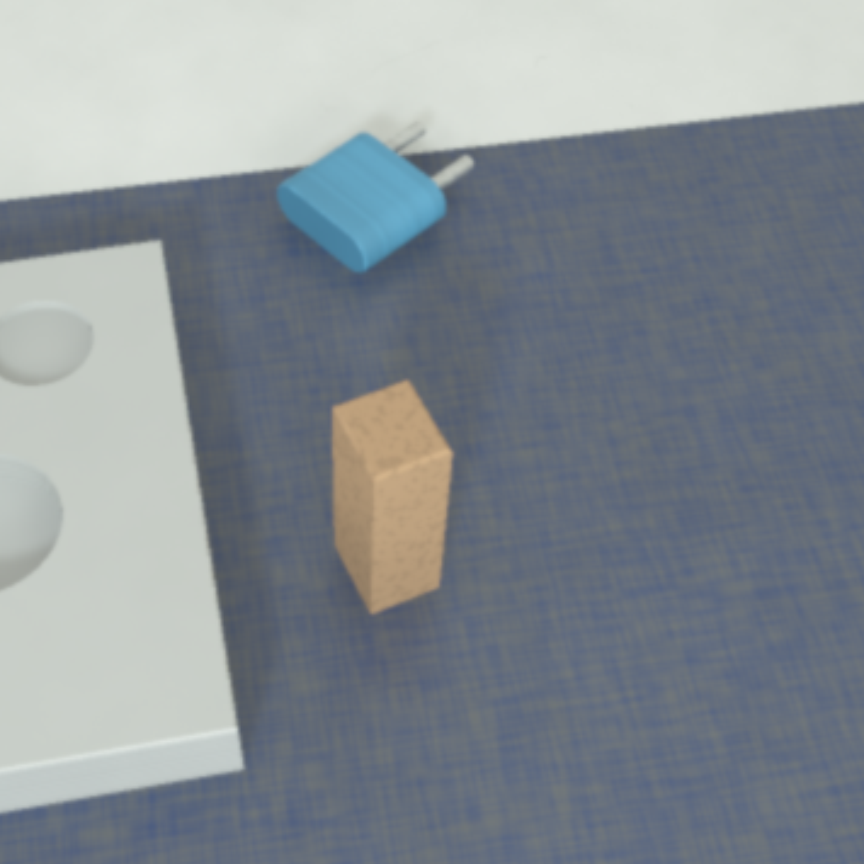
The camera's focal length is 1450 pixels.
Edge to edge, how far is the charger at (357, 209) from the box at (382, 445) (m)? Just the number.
0.076
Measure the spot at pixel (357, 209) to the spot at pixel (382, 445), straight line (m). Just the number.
0.114
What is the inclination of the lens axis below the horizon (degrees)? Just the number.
54
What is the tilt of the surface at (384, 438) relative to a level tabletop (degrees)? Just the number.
0
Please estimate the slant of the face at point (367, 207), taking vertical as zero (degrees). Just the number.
89
